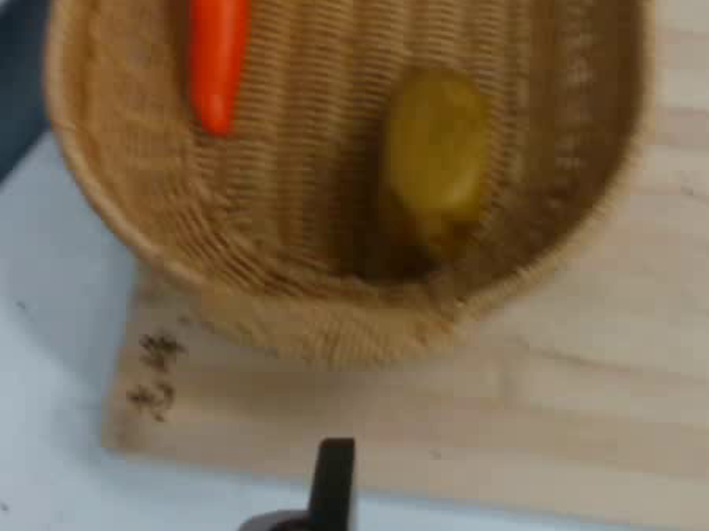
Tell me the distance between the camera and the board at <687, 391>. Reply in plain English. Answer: 427 millimetres or so.
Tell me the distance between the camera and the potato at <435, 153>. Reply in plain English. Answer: Somewhere near 414 millimetres.
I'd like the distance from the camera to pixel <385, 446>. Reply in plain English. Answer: Close to 419 millimetres.
